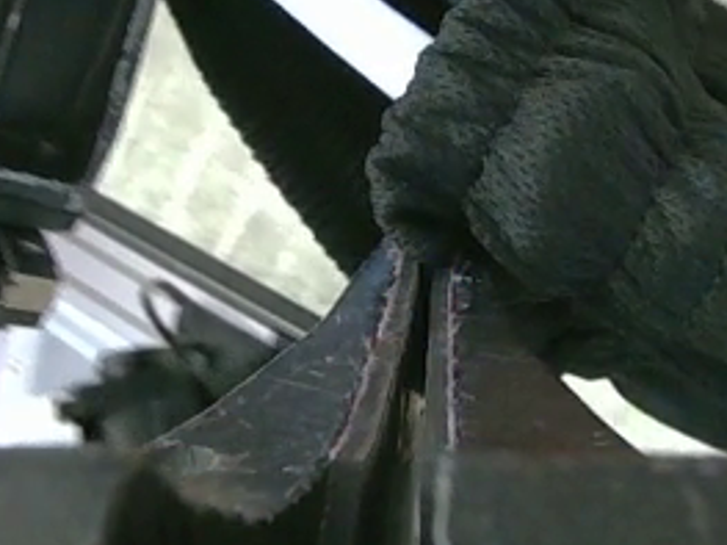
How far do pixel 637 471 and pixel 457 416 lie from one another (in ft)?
0.171

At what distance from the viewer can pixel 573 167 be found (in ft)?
0.442

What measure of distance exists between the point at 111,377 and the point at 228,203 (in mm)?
175

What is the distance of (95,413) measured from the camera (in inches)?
22.15

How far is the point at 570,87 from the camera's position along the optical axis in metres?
0.138

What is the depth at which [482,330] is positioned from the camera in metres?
0.105

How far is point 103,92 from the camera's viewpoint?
21.1 cm

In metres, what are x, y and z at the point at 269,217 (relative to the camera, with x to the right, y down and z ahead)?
(-0.058, -0.035, 0.688)

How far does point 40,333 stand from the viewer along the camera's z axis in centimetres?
84.0

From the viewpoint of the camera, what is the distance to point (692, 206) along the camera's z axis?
14.1cm

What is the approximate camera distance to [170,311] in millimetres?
748

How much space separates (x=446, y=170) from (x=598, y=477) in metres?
0.107

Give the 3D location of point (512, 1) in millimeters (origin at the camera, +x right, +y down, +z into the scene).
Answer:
(20, -36, 141)

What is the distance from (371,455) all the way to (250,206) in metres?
0.628

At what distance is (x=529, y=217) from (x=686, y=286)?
0.026m

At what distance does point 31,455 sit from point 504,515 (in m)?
0.015

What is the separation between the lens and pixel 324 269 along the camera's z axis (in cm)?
65.8

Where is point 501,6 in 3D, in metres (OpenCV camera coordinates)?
(0.018, -0.035, 0.141)
